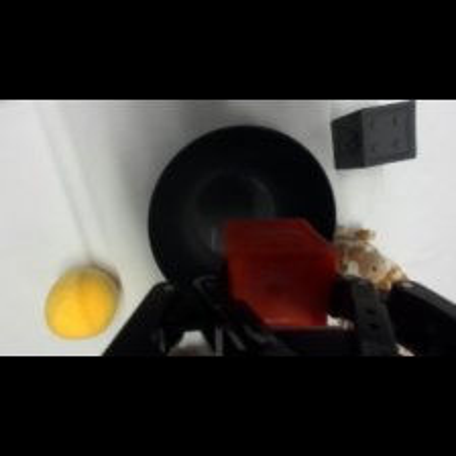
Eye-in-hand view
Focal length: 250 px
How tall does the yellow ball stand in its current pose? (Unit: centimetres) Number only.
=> 5.6
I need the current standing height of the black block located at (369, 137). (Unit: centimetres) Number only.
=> 5.5
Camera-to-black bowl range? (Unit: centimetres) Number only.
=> 27.7
